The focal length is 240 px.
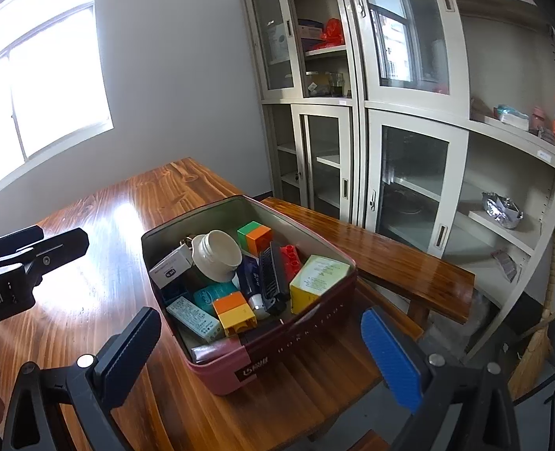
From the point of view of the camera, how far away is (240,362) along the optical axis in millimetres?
160

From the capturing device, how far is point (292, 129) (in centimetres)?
166.4

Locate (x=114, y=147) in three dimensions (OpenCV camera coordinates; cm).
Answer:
(-95.2, -48.2, 113.9)

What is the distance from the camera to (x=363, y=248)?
0.817 meters

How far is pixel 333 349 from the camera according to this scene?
207 millimetres

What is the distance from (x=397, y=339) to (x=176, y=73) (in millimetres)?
1581

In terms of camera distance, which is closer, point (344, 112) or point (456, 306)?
point (456, 306)

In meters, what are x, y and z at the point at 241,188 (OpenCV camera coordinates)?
(-0.254, -0.268, 1.725)

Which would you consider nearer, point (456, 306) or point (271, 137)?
point (456, 306)

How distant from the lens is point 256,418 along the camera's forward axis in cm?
15.4

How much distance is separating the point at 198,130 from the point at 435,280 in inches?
57.55

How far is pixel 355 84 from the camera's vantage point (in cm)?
82.7

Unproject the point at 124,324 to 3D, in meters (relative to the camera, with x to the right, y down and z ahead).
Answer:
(-0.193, 0.124, 0.243)

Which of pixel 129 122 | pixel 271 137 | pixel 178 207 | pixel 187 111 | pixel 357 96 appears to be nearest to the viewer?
pixel 178 207

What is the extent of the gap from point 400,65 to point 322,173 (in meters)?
0.827

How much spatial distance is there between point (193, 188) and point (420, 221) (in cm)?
102.9

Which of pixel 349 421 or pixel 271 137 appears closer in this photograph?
pixel 349 421

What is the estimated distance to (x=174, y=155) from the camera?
1369mm

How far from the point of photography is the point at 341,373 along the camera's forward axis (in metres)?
0.184

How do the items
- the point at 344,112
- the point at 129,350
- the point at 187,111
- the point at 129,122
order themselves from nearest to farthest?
the point at 129,350, the point at 344,112, the point at 129,122, the point at 187,111

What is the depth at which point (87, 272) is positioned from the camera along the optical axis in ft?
1.106

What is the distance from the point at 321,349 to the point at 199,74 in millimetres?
1556

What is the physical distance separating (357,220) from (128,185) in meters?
1.035
